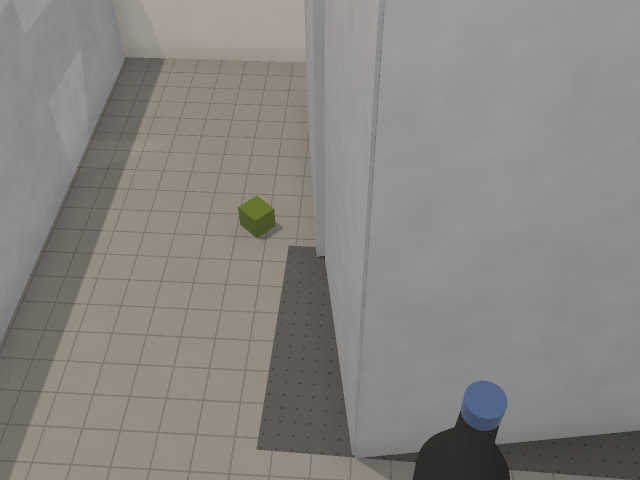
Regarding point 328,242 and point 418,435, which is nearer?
point 418,435

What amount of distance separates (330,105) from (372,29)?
30.4 centimetres

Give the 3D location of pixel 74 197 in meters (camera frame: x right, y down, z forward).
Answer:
(-0.367, -0.064, 1.071)

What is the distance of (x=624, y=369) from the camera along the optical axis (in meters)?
0.70

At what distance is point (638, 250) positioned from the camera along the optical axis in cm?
56.7

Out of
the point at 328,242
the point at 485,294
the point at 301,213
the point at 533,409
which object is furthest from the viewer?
the point at 301,213

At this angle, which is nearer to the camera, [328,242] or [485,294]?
[485,294]

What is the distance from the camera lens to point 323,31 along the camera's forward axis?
0.73 metres

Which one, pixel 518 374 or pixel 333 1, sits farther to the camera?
pixel 518 374

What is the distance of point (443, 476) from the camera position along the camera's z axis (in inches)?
21.71

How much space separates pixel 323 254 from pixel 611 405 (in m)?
0.41

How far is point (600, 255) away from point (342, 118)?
0.24 m

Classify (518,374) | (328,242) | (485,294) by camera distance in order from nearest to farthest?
(485,294) → (518,374) → (328,242)

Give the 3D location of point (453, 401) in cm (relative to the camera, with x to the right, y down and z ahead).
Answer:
(13.4, 16.2, 71.6)

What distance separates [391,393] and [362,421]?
5.7 centimetres

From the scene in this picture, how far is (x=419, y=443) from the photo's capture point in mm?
777

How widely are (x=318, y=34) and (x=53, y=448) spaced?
21.12 inches

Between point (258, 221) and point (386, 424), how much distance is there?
36.6 cm

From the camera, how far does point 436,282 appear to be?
22.48 inches

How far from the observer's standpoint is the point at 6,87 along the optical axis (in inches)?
34.74

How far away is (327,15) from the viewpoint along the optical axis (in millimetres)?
680

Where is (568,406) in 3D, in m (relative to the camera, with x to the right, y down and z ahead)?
(0.260, 0.174, 0.748)

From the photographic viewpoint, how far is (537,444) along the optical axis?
2.615 feet
